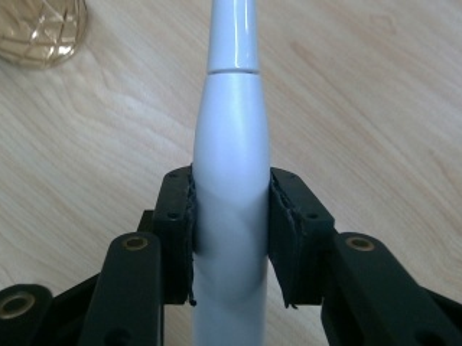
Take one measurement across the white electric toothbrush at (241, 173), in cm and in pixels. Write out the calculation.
True size ≈ 2.2 cm
Opposite edges: (192, 173), (269, 173)
Apparent size = 269 - 192 = 77 px
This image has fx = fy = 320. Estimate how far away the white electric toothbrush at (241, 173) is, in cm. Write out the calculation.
Depth = focal length · true size / apparent size = 320 · 2.2 / 77 = 9.1 cm
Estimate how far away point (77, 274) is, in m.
0.184
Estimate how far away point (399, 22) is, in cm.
22.1
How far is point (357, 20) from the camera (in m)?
0.220
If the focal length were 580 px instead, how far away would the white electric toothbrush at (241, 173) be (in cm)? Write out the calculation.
Depth = focal length · true size / apparent size = 580 · 2.2 / 77 = 16.6 cm
